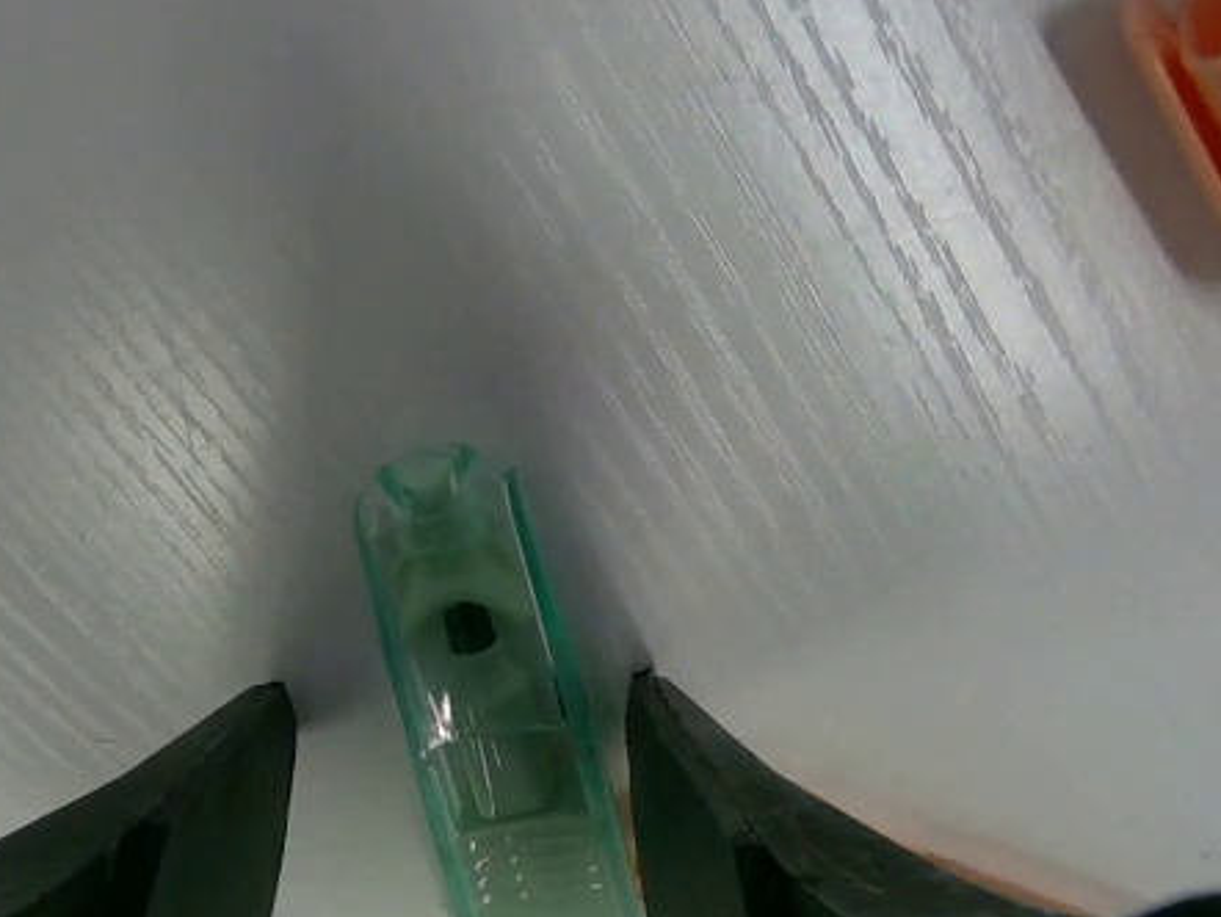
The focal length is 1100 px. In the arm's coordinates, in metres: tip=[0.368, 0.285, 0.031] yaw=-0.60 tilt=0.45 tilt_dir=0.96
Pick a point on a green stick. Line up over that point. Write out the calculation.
Green stick: at (493, 816)
Going straight down, the gripper lands at: (459, 698)
Offset right in the image ≈ 0.005 m
Offset up in the image ≈ -0.012 m
Image right, in the arm's axes = (cos(yaw), sin(yaw)) = (cos(-0.60), sin(-0.60)) = (0.825, -0.565)
Image up, in the arm's axes = (-sin(yaw), cos(yaw)) = (0.565, 0.825)
Move = offset right × image right + offset up × image up = 0.005 × (0.825, -0.565) + (-0.012) × (0.565, 0.825) = (-0.003, -0.013) m
Target = tip + move = (0.368, 0.285) + (-0.003, -0.013) = (0.365, 0.272) m
Length of the move = √((-0.003)² + (-0.013)²) = 0.013 m
Lined up already (within 0.02 m)? 0.013 < 0.02, so yes
